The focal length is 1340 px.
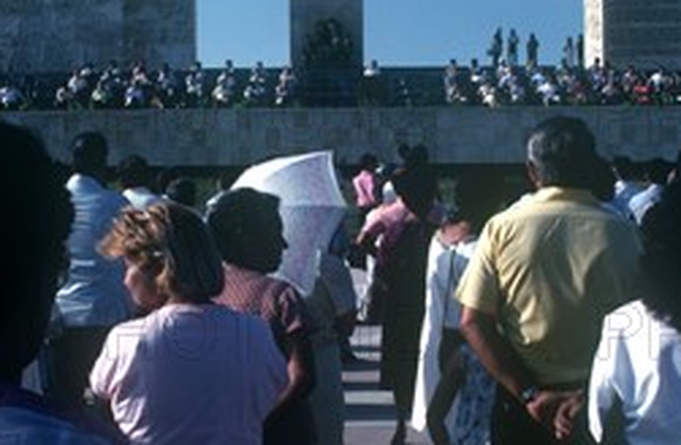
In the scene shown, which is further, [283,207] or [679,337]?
[283,207]

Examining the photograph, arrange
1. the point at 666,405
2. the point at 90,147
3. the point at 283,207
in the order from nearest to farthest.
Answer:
1. the point at 666,405
2. the point at 283,207
3. the point at 90,147

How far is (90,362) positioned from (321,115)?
68.3 ft

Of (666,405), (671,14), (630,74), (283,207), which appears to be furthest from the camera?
(671,14)

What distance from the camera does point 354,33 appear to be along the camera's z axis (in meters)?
26.5

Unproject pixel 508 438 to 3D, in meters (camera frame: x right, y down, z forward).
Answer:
(0.46, 0.59, 3.67)

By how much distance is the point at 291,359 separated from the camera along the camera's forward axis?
3.49 metres

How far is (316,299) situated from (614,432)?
185cm

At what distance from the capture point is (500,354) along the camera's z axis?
3590mm

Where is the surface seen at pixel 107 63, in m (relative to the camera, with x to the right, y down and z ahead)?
(-5.62, -3.82, 32.00)

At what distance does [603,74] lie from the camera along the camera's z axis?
1122 inches

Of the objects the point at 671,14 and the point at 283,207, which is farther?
the point at 671,14

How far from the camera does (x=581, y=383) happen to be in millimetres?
3631

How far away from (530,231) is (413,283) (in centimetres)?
316

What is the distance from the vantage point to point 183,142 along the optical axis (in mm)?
26855

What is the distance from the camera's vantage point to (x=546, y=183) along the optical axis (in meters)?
3.78

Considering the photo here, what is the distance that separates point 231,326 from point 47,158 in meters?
1.42

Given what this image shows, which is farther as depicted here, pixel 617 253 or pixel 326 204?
pixel 326 204

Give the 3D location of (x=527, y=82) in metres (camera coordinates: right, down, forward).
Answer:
(3.99, -2.99, 28.53)

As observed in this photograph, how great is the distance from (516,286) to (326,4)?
22.9 meters

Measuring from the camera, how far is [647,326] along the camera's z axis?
117 inches

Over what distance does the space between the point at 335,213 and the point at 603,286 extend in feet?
4.78

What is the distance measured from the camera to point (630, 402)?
9.68 ft
